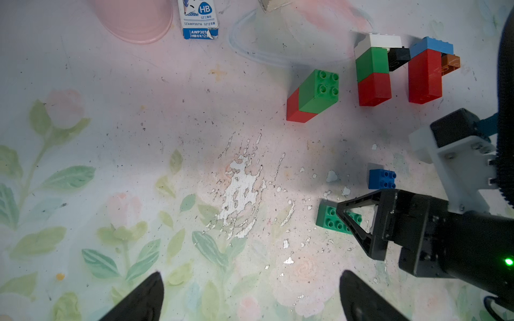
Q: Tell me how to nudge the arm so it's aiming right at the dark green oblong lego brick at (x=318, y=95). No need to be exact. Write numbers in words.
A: Right by eighty millimetres, then up by sixty-seven millimetres
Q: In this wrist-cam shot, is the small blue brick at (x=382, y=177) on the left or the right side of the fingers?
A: Right
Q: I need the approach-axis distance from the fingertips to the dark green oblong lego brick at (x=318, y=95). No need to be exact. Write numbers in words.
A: One hundred sixty-five millimetres
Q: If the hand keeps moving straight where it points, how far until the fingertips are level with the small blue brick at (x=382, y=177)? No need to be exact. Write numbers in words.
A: One hundred ninety-five millimetres
